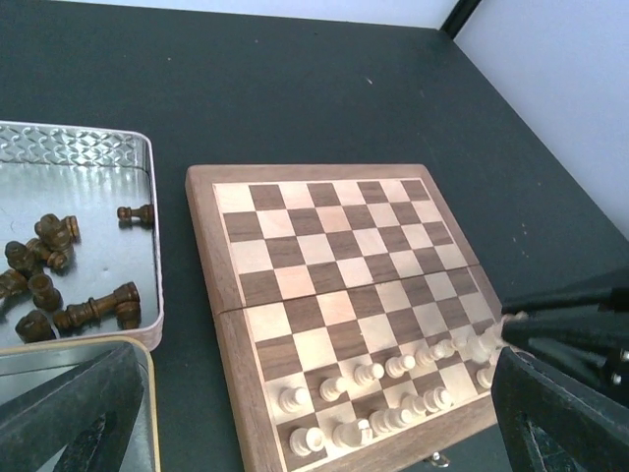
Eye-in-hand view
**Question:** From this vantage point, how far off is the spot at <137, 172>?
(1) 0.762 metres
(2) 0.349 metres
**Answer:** (2)

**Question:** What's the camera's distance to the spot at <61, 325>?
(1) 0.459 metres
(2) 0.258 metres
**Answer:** (2)

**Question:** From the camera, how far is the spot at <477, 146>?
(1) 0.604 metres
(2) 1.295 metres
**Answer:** (1)

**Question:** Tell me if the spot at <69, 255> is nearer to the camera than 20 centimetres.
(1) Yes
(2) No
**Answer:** (2)

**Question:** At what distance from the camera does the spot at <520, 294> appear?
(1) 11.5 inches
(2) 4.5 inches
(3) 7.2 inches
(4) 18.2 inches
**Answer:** (4)

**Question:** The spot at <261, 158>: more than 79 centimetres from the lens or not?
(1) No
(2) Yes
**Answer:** (1)

